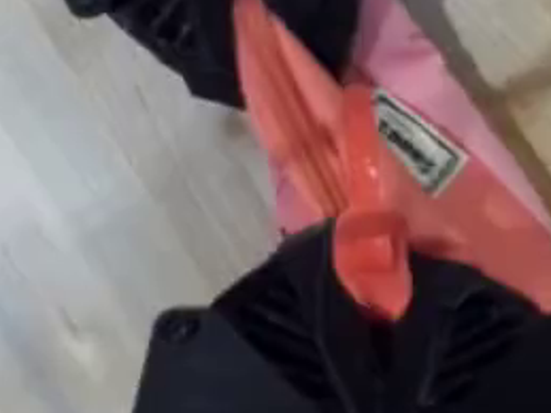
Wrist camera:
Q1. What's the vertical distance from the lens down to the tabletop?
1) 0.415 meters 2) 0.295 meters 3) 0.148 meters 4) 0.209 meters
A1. 2) 0.295 meters

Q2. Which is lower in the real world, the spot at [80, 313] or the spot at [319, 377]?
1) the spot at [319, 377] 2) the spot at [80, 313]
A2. 2) the spot at [80, 313]

